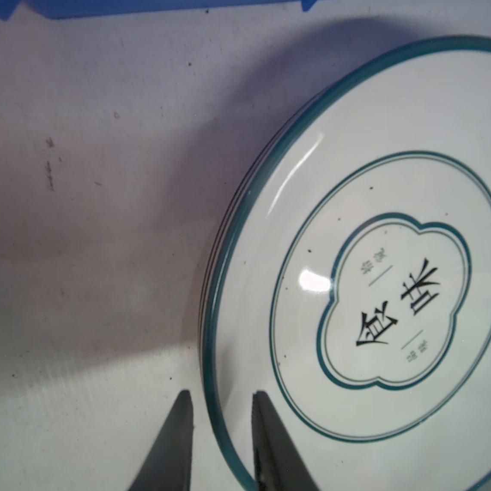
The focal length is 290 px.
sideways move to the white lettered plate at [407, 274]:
Right: 86 mm.
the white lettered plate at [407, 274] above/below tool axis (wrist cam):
Up: 18 mm.
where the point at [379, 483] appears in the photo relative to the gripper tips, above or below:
Below.
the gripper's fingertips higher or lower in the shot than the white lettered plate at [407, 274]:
Lower.
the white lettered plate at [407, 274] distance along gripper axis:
50 mm.
